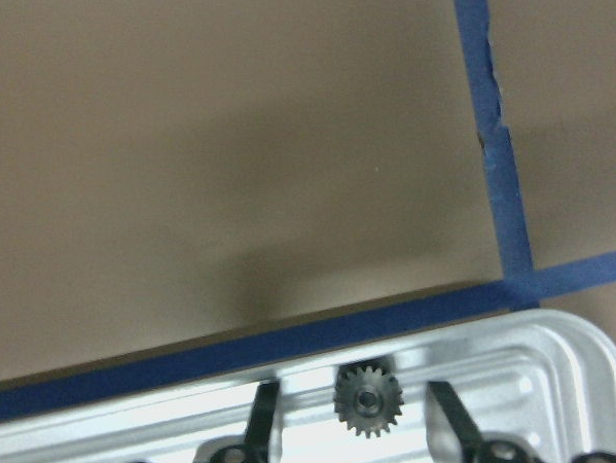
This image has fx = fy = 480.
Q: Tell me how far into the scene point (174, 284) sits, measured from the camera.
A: 15.6 cm
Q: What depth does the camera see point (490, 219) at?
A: 15.2 cm
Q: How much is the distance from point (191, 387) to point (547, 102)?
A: 14.2 cm
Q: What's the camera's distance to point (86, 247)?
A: 15.5 cm
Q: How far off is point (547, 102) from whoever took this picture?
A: 14.8 cm
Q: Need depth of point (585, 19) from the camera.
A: 14.5 cm
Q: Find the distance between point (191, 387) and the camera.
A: 15.0 cm
